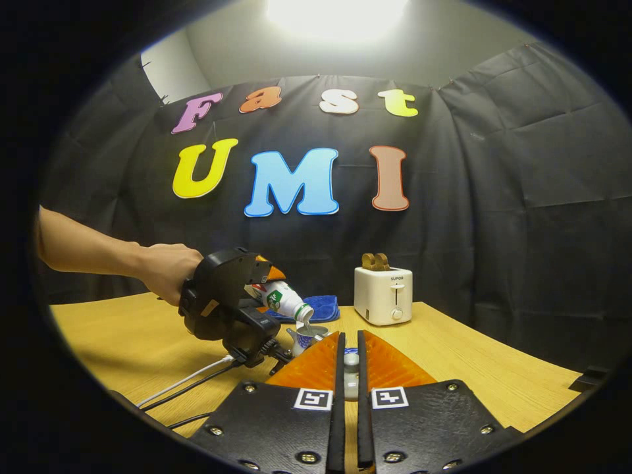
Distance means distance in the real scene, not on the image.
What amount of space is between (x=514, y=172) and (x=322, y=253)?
2.531 feet

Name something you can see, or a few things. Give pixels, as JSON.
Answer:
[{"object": "blown-out ceiling lamp", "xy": [337, 16]}]

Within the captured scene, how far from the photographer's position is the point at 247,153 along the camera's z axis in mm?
839

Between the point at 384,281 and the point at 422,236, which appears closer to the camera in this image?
the point at 384,281

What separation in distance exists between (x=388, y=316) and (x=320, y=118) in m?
0.975

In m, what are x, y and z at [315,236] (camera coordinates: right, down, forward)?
(-0.002, -0.001, 0.765)

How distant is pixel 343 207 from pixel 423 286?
0.459 metres

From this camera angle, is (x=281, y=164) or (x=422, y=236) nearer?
(x=422, y=236)

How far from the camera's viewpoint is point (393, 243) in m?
0.748

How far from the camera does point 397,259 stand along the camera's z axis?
0.737 meters

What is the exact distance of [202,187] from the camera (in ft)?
2.610

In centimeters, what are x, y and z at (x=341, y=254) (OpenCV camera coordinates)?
(9.2, 7.2, 75.6)

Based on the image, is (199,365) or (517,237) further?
(517,237)

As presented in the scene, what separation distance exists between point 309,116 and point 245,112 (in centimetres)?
37.4

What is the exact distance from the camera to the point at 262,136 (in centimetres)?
85.5

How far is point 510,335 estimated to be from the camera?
1.119ft

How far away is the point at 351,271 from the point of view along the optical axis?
0.748 metres

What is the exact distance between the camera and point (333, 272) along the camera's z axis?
0.752m
